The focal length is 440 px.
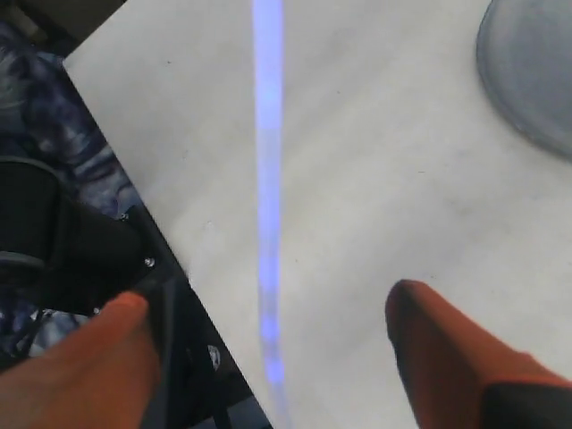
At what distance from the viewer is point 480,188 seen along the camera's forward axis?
1.178ft

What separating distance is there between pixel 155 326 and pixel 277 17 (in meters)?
0.500

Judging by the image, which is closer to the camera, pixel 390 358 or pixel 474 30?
pixel 390 358

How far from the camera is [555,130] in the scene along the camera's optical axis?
0.349 metres

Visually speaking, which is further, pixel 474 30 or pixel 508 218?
pixel 474 30

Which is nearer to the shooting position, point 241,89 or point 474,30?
point 474,30

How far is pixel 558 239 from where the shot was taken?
320 millimetres

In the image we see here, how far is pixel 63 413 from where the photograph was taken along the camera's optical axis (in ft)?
0.219

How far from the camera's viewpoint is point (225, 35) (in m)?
0.590

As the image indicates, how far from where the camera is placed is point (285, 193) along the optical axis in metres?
0.440

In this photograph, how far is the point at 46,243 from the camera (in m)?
0.351

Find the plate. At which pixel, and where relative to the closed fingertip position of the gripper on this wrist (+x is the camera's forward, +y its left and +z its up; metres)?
[536, 63], offset (0.259, -0.215, 0.146)

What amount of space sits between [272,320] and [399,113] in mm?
226

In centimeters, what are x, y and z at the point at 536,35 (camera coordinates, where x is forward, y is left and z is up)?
(39.0, -22.1, 14.2)

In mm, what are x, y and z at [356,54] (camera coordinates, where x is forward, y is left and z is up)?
(478, -77, 153)

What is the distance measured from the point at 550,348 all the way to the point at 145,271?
353 millimetres

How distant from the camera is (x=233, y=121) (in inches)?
20.26

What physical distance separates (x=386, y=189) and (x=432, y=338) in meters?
0.305

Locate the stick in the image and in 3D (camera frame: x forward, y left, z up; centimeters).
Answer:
(269, 179), at (45.7, 1.6, 1.8)
